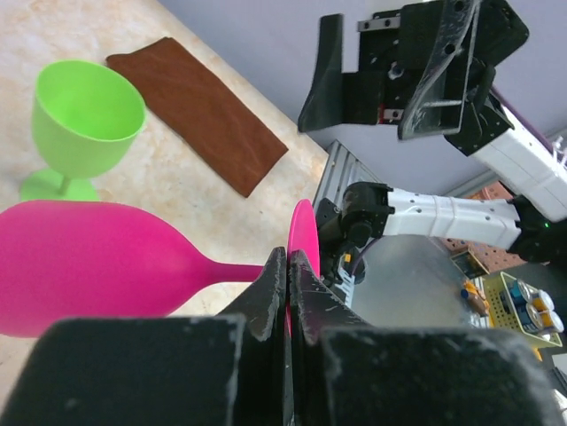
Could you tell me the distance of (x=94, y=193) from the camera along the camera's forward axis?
415mm

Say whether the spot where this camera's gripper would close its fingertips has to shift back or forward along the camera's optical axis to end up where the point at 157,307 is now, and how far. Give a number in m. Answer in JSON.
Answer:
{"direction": "forward", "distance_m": 0.024}

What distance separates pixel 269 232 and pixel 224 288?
0.436 ft

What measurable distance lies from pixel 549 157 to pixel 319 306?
0.470 meters

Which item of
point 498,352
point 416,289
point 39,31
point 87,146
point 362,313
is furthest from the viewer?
point 416,289

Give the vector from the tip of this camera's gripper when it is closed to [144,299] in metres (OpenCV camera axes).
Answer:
(-0.071, 0.023, 0.019)

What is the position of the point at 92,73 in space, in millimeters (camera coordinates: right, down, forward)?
(-172, -124, 302)

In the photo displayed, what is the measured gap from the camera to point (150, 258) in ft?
0.556

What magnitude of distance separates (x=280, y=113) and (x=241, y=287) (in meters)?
0.418

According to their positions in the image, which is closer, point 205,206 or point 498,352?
point 498,352

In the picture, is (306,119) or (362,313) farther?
(362,313)

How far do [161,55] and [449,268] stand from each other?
2.670ft

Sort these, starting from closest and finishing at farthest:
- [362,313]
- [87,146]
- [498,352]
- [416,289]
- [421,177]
[498,352], [87,146], [362,313], [416,289], [421,177]

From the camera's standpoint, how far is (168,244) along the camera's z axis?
178 mm

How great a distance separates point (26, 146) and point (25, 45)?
162 mm

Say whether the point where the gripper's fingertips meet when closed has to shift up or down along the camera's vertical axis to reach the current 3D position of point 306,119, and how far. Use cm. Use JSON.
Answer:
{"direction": "up", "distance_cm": 9.7}

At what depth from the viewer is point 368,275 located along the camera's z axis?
66.8 centimetres

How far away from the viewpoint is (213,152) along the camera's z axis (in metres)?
0.558

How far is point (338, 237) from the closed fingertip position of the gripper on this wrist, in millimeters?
436

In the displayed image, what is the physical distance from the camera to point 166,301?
0.175 m

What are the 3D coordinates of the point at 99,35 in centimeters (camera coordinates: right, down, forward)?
(-29.6, -28.0, 53.8)

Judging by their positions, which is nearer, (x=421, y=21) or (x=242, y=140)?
(x=421, y=21)

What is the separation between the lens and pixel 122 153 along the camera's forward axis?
31.1cm

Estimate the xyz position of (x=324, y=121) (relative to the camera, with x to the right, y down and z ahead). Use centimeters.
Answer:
(3.3, -8.4, 31.4)

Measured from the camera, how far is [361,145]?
0.833 meters

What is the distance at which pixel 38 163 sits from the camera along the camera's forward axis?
15.45 inches

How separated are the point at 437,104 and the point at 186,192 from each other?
35.7cm
